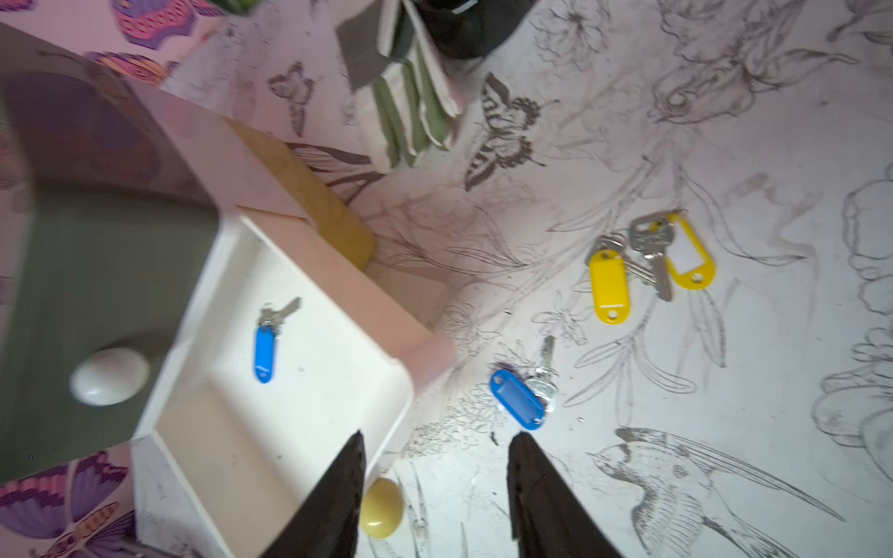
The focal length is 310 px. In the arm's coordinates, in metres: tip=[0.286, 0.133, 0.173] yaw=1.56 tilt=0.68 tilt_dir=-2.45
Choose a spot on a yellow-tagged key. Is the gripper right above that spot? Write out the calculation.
Yellow-tagged key: at (606, 264)
Spot straight below the gripper: (541, 352)
Offset right in the image ~ 0.044 m
Offset up in the image ~ 0.062 m
Image right, in the arm's axes = (cos(yaw), sin(yaw)) = (cos(1.56), sin(1.56)) = (0.011, 1.000)
Image up, in the arm's axes = (-sin(yaw), cos(yaw)) = (-1.000, 0.011)
Move = offset right * image right + offset up * image up = 0.044 * (0.011, 1.000) + 0.062 * (-1.000, 0.011) = (-0.062, 0.045) m
New position = tip + move = (0.286, 0.133) + (-0.062, 0.045) = (0.224, 0.178) m
Length of the move = sqrt((-0.062)**2 + 0.045**2) = 0.077 m
Lined up (within 0.02 m)? 0.077 >= 0.02, so no
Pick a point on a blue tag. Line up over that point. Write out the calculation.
Blue tag: at (265, 340)
Spot straight below the gripper: (541, 352)
Offset right in the image ~ -0.210 m
Offset up in the image ~ 0.004 m
Image right, in the arm's axes = (cos(yaw), sin(yaw)) = (cos(1.56), sin(1.56)) = (0.011, 1.000)
Image up, in the arm's axes = (-sin(yaw), cos(yaw)) = (-1.000, 0.011)
Move = offset right * image right + offset up * image up = -0.210 * (0.011, 1.000) + 0.004 * (-1.000, 0.011) = (-0.006, -0.210) m
New position = tip + move = (0.286, 0.133) + (-0.006, -0.210) = (0.280, -0.077) m
Length of the move = sqrt((-0.006)**2 + (-0.210)**2) = 0.210 m
Lined up before moving (within 0.02 m)? 0.210 >= 0.02, so no
